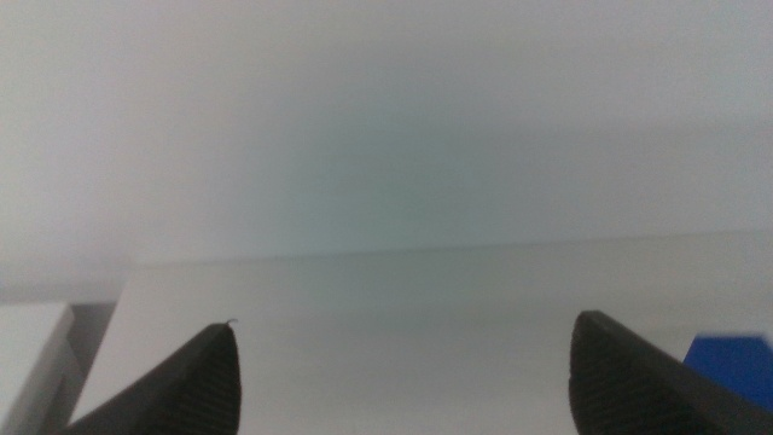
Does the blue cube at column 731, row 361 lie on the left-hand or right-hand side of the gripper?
right
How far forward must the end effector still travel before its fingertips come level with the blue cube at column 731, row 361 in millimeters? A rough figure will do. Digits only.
204
